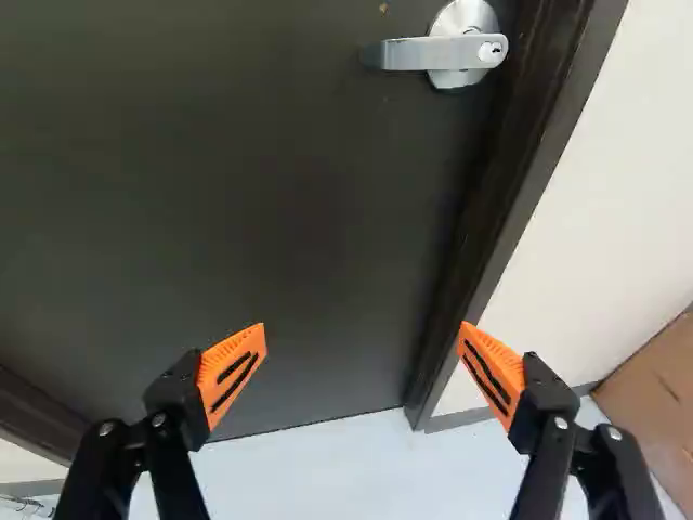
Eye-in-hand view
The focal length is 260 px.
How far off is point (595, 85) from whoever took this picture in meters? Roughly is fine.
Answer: About 0.27 m
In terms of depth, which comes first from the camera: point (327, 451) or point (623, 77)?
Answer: Point (623, 77)
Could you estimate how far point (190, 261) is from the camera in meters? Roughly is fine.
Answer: About 0.42 m
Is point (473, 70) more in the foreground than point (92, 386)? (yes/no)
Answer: Yes
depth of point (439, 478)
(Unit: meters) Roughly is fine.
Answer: About 0.79 m
